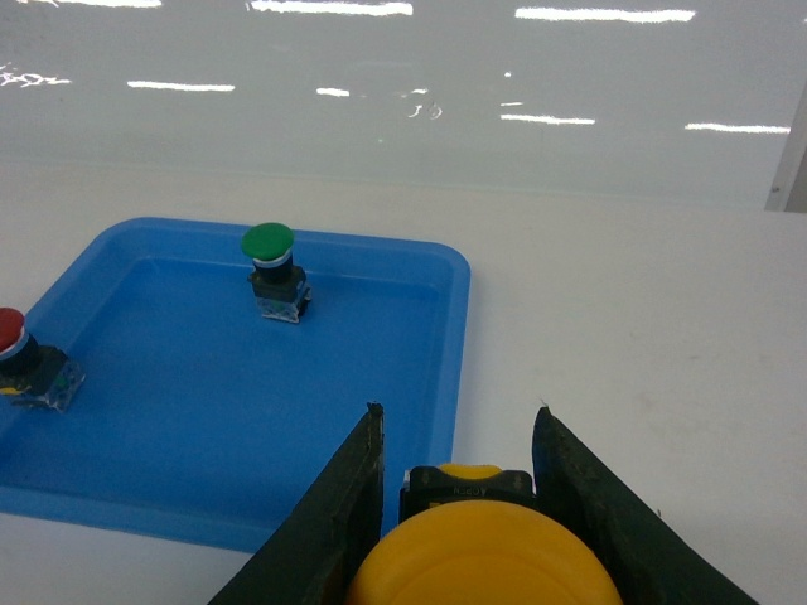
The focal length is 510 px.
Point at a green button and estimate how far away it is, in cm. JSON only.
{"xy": [267, 240], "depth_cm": 36.5}
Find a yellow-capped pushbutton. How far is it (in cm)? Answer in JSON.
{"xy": [472, 551], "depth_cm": 6.5}
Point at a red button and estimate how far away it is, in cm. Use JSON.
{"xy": [13, 320], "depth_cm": 31.7}
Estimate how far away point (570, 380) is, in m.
0.38
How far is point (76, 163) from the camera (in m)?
0.61
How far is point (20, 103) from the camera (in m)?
0.60
